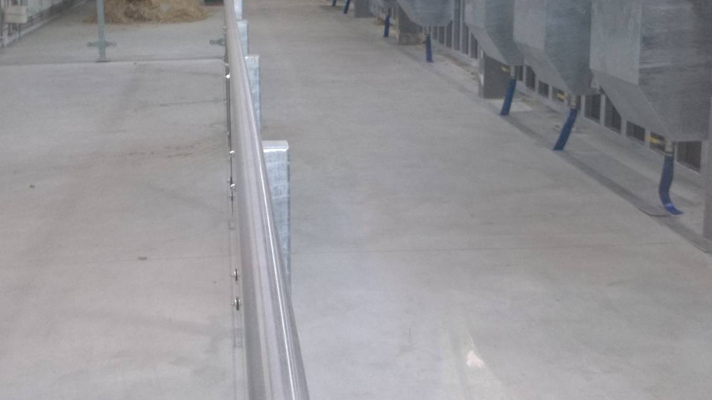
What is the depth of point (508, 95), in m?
7.838
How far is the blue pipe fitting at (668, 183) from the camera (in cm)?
510.8
